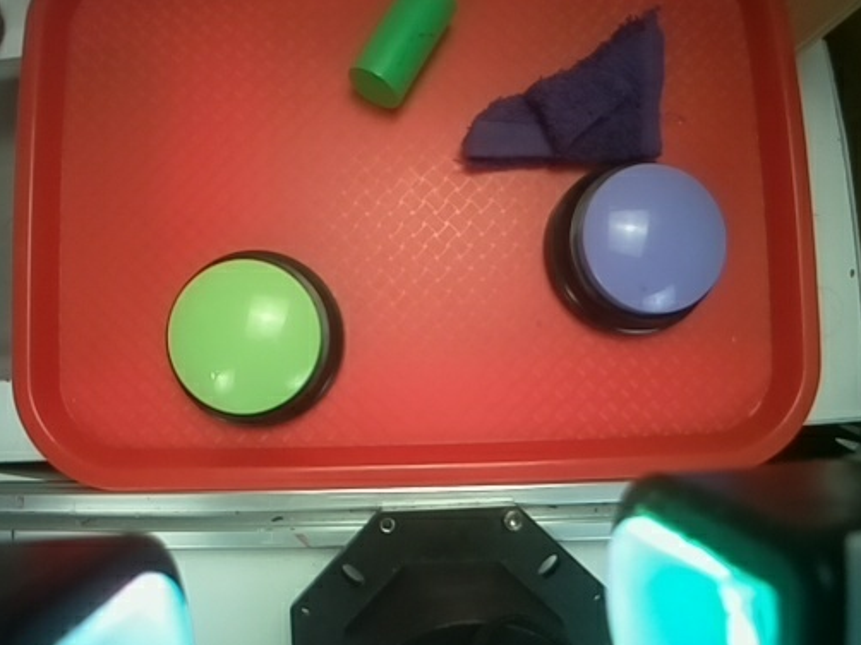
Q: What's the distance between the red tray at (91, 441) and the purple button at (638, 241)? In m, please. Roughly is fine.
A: approx. 0.28 m
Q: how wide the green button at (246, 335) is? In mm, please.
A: approx. 71 mm
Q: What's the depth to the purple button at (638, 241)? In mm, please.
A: approx. 255 mm
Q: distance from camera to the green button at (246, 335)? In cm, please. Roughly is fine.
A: approx. 25 cm
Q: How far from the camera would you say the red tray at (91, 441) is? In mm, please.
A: approx. 276 mm
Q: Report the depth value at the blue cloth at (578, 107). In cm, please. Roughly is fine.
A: approx. 27 cm
